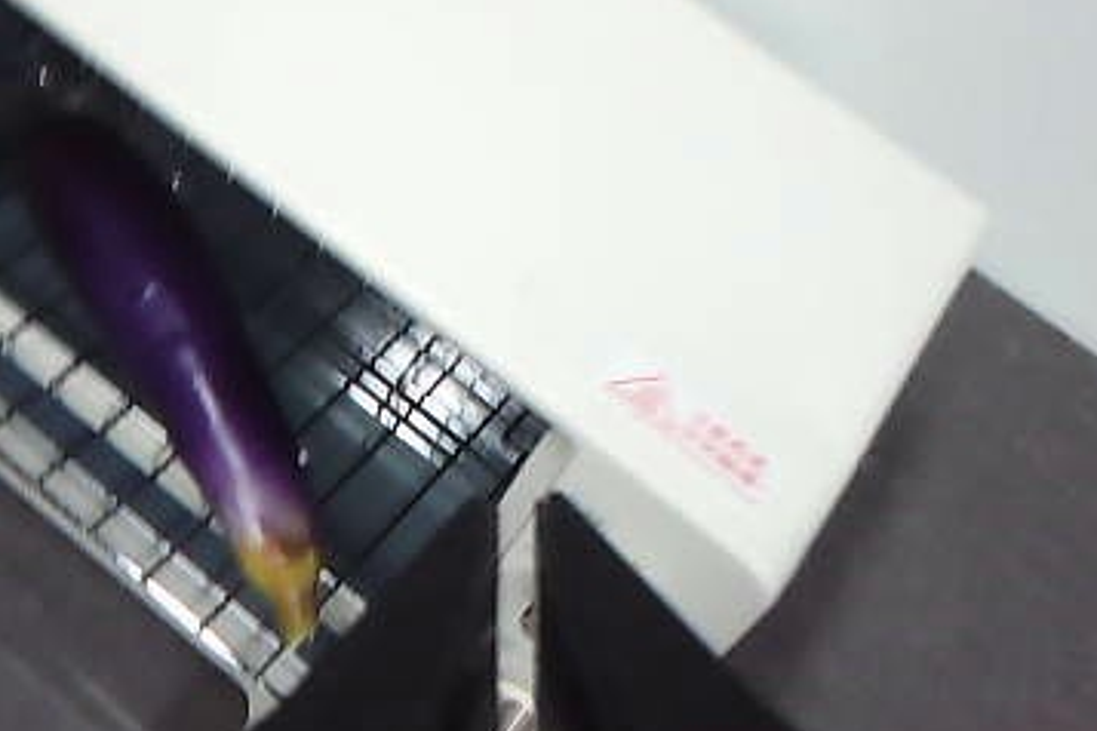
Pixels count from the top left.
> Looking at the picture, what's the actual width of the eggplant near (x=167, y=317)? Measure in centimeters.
About 3.9 centimeters, judging by the image.
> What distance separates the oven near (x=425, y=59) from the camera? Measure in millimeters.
That's 439 millimeters.
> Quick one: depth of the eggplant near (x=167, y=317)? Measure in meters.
0.466 meters, roughly.
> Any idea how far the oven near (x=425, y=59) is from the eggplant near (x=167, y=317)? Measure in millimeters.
It comes to 125 millimeters.
